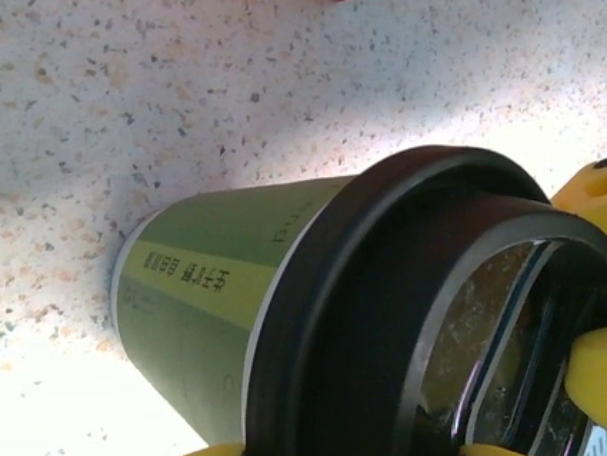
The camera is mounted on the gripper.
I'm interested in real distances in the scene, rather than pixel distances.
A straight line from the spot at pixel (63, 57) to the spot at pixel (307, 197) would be 9.3 centimetres long.
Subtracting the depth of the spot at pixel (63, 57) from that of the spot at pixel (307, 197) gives -4.9 centimetres.
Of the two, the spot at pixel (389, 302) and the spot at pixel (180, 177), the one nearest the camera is the spot at pixel (389, 302).
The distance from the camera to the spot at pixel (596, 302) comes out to 11.0 centimetres.
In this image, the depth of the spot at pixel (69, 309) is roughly 16.7 centimetres.
